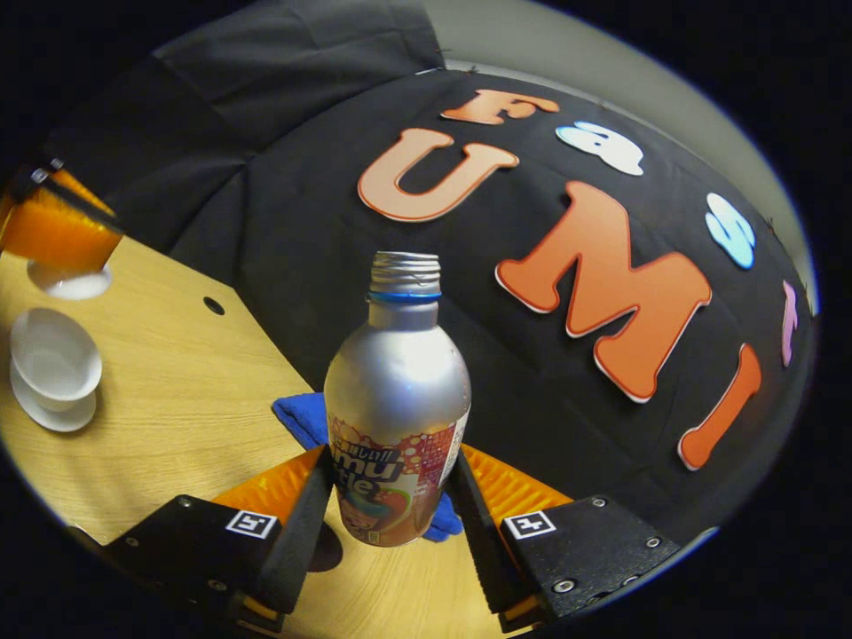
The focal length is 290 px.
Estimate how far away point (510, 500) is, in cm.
8.3
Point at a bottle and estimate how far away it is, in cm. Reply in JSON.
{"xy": [398, 382], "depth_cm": 9.3}
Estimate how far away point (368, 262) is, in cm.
49.0
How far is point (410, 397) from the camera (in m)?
0.09
